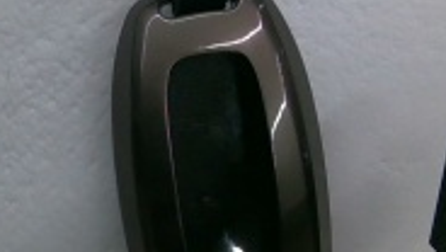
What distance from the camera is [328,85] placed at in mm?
124

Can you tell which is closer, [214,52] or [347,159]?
[214,52]

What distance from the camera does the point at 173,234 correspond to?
103 mm

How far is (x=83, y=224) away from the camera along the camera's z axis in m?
0.12

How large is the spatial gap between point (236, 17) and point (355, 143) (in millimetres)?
42

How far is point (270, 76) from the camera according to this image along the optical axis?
0.10 m

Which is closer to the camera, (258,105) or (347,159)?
(258,105)

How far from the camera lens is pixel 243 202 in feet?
0.35

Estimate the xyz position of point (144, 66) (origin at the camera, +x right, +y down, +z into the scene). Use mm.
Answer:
(-16, -12, 102)

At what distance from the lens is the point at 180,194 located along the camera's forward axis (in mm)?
105

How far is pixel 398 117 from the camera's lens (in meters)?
0.13

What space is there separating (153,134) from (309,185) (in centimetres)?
3.1

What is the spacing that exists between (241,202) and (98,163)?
3.4cm

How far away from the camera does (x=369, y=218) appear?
127 millimetres

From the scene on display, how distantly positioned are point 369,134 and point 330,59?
0.02 m

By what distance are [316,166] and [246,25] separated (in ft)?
0.10

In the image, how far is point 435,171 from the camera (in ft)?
0.42

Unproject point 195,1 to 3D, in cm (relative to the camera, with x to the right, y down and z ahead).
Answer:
(-0.6, -2.5, 10.6)

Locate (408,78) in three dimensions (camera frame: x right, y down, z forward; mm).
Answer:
(41, -11, 127)
